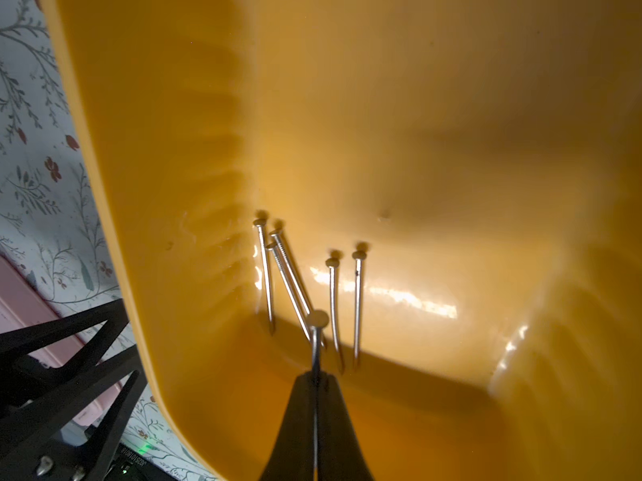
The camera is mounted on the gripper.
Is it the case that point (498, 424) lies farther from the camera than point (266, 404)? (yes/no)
no

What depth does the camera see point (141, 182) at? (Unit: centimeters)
Point (141, 182) sits 8.9 centimeters from the camera.

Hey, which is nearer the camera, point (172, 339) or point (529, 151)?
Of the two, point (172, 339) and point (529, 151), the one nearest the camera is point (529, 151).

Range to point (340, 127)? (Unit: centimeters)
Looking through the camera, point (340, 127) is about 10.8 centimeters away.

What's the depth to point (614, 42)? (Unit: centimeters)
The camera sees point (614, 42) at a depth of 7.2 centimeters.

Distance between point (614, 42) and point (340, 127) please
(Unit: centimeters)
The distance from point (614, 42) to point (340, 127) is 8.1 centimeters.

